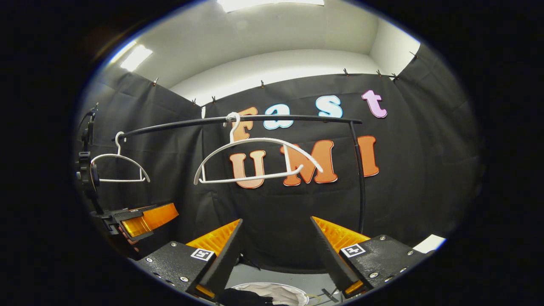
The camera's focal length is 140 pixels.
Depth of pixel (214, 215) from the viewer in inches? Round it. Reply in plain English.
Roughly 41 inches from the viewpoint.
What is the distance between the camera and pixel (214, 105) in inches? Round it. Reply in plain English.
47 inches or so.
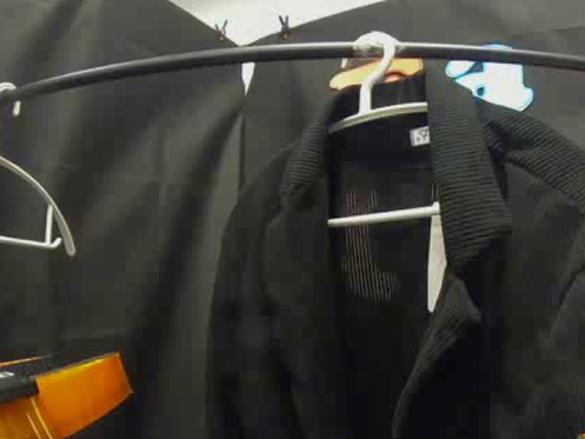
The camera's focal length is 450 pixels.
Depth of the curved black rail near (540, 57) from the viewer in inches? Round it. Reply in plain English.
Roughly 14 inches from the viewpoint.
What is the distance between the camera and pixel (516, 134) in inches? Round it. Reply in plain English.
11 inches or so.
